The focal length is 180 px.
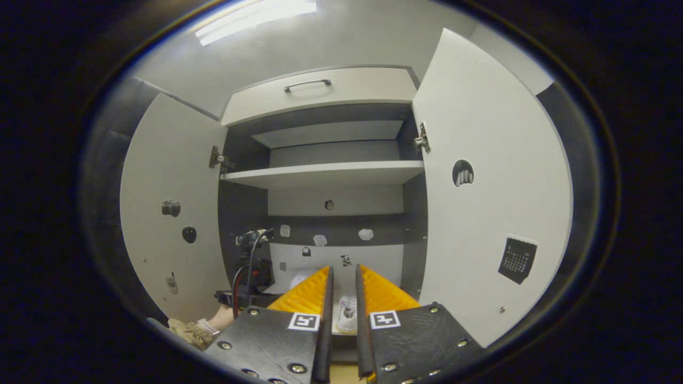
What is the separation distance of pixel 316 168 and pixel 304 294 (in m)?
0.27

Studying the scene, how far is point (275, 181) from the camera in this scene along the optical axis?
16.57 inches

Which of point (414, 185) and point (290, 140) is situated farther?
point (290, 140)

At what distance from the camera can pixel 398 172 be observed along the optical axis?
34.6 centimetres

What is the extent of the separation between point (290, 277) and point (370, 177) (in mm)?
519

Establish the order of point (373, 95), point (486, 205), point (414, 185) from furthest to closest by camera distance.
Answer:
point (414, 185), point (373, 95), point (486, 205)

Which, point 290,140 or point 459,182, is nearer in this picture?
point 459,182

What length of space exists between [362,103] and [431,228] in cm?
30.9

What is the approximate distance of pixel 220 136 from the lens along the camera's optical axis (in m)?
0.32

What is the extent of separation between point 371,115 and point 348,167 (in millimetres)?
169

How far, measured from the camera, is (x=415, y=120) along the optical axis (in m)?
0.31

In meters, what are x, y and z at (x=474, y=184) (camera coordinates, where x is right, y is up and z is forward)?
(0.140, 0.014, 0.143)

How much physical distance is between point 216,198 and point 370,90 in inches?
17.56

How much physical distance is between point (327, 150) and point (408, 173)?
324 millimetres

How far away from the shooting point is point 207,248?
0.902 ft

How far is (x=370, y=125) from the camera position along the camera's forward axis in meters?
0.43

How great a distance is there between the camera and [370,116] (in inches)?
14.30

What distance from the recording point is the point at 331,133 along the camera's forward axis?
485mm

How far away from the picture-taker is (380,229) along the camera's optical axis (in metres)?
0.56

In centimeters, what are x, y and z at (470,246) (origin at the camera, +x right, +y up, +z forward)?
(14.3, -6.3, 14.3)

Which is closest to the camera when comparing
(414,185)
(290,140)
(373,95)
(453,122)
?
(453,122)

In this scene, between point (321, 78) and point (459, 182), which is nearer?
point (459, 182)

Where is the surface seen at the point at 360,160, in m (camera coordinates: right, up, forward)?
(0.064, 0.140, 0.573)
